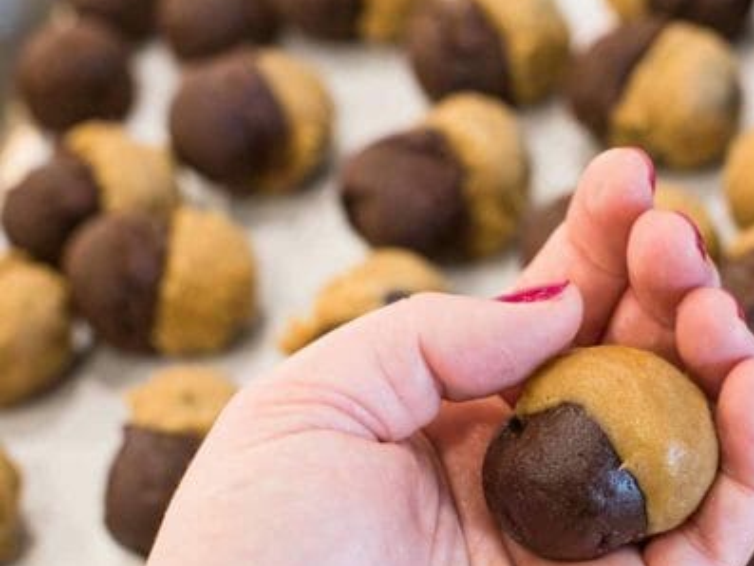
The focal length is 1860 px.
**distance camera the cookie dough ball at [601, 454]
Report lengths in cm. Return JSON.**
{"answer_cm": 31.6}

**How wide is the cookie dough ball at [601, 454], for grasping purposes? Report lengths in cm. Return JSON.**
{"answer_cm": 4.1}

